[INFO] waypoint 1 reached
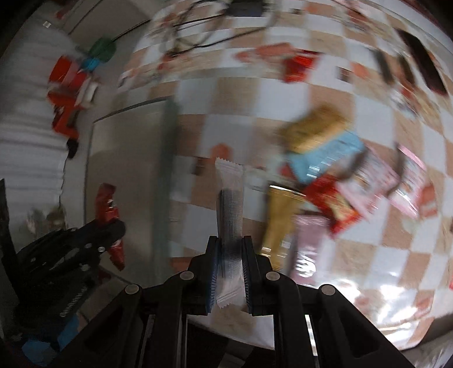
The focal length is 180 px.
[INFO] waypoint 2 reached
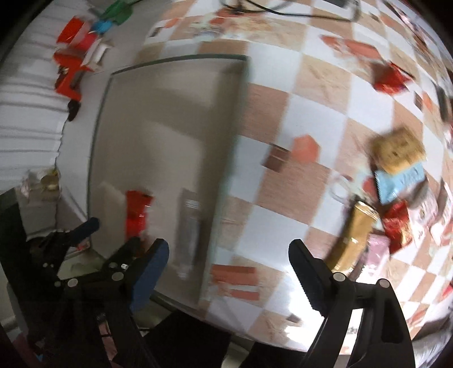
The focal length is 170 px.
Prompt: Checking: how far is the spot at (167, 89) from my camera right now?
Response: approx. 18.6 cm

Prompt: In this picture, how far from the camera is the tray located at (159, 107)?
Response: approx. 19.1 cm

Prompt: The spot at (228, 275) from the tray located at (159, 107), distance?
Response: approx. 22.8 cm

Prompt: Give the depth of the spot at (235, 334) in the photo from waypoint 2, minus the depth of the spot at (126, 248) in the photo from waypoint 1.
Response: -4.4 cm

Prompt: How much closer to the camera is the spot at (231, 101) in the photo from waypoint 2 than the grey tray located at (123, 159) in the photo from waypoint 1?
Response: 9.8 cm

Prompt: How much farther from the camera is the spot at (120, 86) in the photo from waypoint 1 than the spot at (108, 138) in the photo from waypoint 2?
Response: 9.7 cm

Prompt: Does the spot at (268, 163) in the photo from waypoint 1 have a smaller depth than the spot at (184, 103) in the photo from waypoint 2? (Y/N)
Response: N

